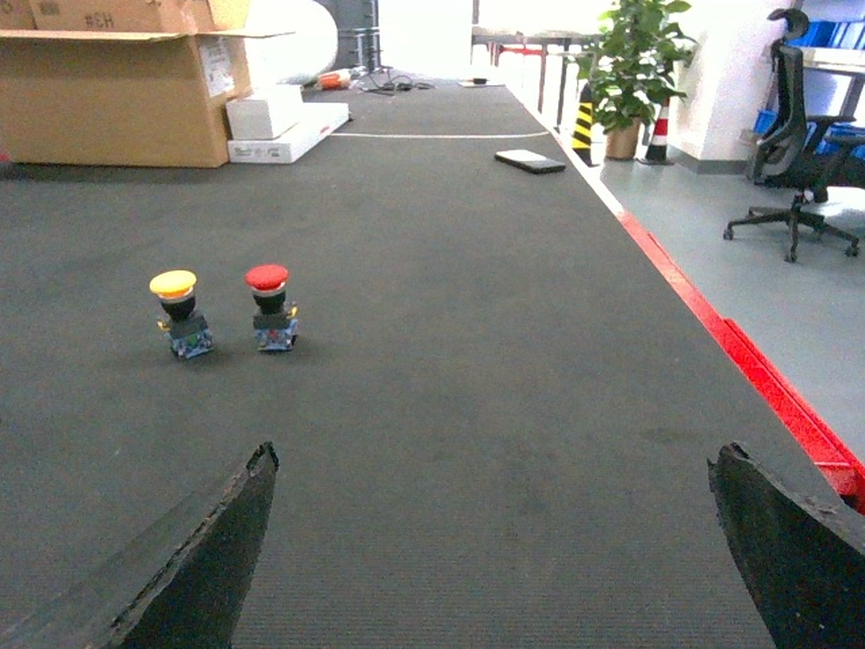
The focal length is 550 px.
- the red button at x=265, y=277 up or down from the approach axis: Down
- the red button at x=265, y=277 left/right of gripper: Left
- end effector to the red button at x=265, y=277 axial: 37.3 cm
